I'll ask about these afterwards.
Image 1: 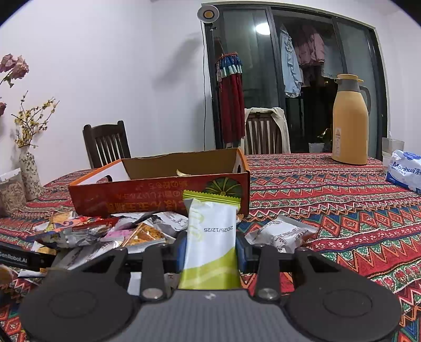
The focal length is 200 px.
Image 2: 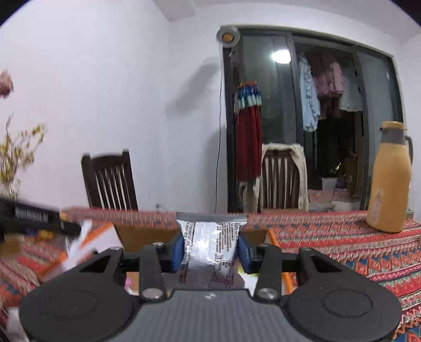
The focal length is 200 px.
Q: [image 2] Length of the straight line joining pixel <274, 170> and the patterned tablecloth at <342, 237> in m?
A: 1.15
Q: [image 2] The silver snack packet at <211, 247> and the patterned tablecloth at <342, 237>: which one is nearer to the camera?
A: silver snack packet
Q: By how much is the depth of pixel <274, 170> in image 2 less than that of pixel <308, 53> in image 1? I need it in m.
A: 0.62
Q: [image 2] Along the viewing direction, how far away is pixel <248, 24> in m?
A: 1.53
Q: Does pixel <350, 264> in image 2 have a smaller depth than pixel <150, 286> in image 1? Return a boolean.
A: false
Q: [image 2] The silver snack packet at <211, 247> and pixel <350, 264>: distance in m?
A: 0.35
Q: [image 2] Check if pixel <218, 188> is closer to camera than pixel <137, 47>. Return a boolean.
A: false
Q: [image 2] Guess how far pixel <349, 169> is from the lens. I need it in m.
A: 3.08
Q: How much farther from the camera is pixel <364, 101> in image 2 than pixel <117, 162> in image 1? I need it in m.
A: 1.09
